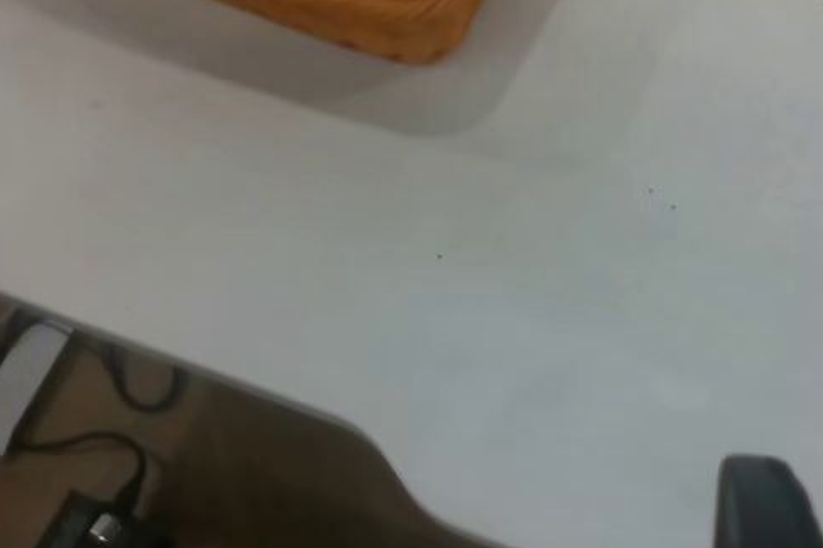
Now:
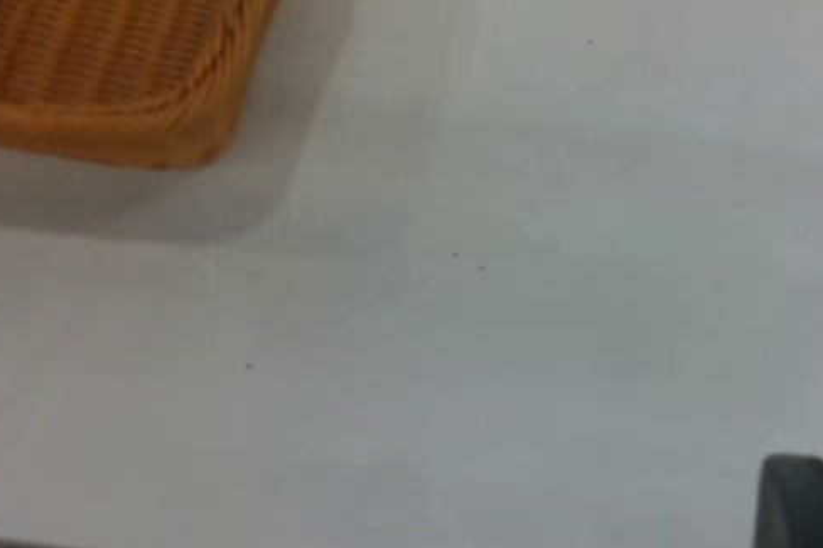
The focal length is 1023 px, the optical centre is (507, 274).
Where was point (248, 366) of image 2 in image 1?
[438, 257]
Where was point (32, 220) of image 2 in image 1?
[270, 85]
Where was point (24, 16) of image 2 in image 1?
out of view
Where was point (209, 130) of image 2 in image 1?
[447, 28]
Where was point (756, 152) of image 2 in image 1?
out of view
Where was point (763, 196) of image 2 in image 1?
out of view
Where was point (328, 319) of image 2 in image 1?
[518, 228]
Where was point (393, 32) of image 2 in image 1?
out of view
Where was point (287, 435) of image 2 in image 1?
[462, 327]
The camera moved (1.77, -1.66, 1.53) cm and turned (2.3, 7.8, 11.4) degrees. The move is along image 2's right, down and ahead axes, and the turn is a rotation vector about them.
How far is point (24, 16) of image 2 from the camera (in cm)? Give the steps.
Same point in image 1: out of view, so can't triangulate
Depth ~ 50.1 cm
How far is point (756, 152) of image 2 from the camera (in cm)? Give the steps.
Same point in image 1: out of view, so can't triangulate
Depth ~ 49.0 cm
